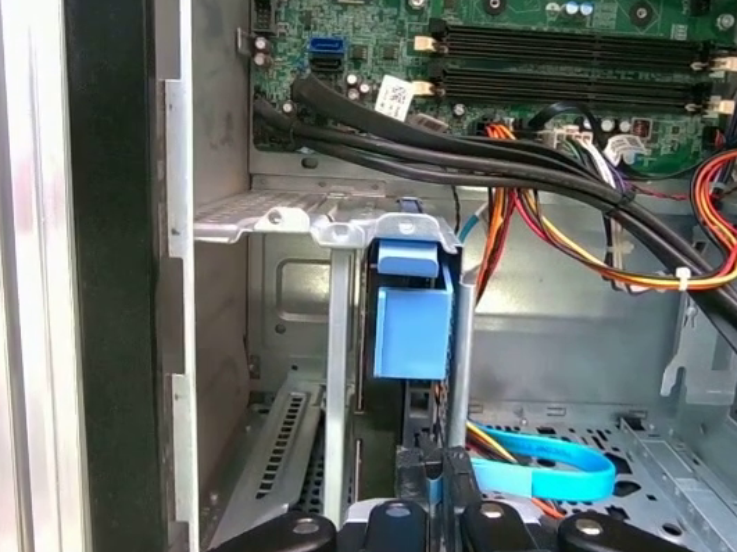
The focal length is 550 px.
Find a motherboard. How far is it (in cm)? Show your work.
Location: (507, 9)
Edges: (253, 39), (733, 39)
Apparent span = 733 − 253 = 480 px
Real span ≈ 24.2 cm
Depth = focal length × real span ÷ apparent span = 550 × 24.2 ÷ 480 = 27.7 cm
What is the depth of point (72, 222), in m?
0.132
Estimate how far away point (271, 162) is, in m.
0.289
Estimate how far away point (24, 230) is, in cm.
13.1
